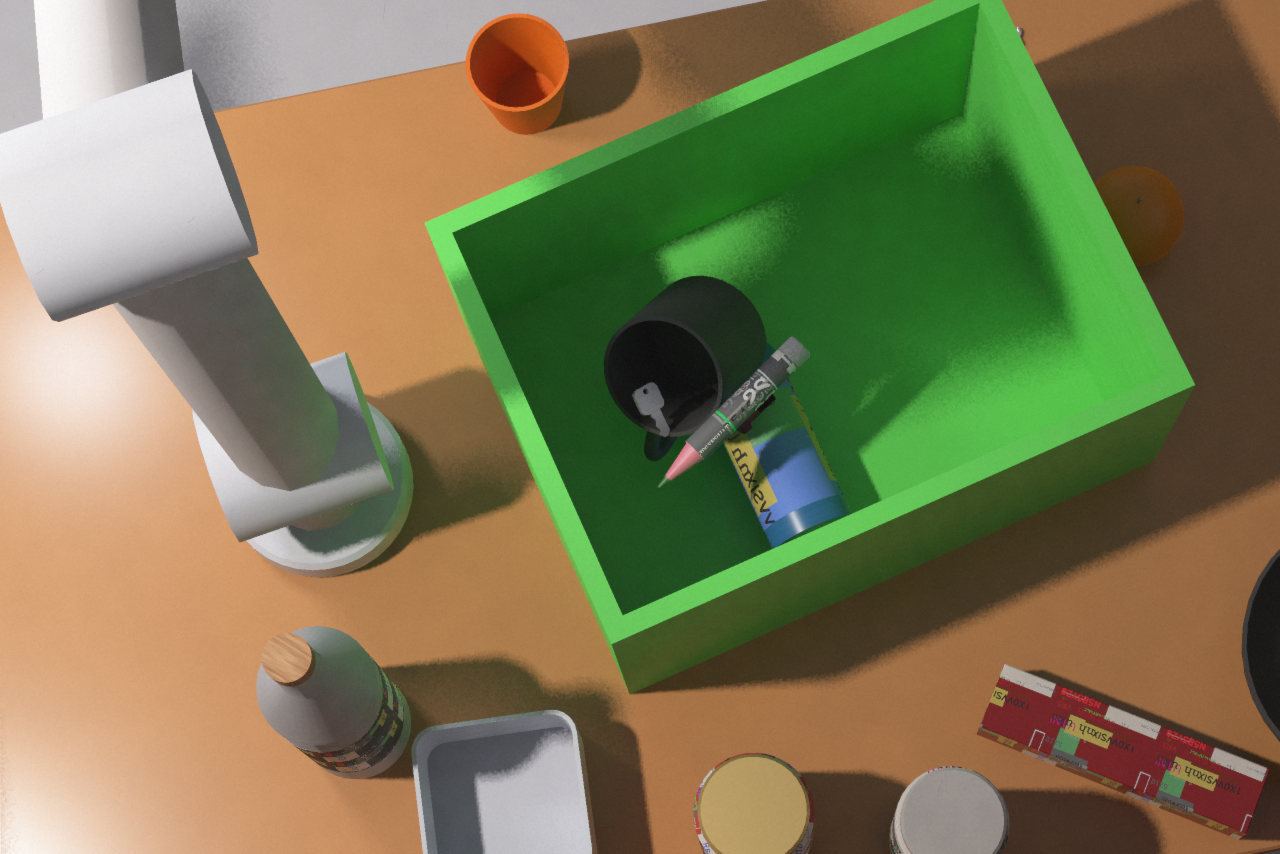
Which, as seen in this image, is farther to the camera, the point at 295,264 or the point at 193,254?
the point at 295,264

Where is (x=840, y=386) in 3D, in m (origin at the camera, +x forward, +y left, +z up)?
(2.130, -0.141, 0.029)

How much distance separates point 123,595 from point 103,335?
19.0 cm

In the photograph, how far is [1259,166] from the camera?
2.155 meters

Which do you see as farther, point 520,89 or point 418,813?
point 520,89

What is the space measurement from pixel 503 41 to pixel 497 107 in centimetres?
6.6

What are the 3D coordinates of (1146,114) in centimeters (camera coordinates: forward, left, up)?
(216.8, -36.3, 22.4)

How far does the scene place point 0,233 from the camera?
2189mm

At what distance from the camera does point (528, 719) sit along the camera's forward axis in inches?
80.01

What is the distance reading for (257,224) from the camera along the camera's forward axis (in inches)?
85.86

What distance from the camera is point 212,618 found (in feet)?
6.944

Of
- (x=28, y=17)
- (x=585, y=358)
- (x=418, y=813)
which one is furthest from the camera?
(x=28, y=17)

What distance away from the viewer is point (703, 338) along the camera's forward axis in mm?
1976

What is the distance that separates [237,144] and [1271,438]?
76.8 centimetres

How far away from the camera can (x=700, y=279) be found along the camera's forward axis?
6.697 feet

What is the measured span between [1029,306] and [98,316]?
0.664m

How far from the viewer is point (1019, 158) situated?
204.6 centimetres
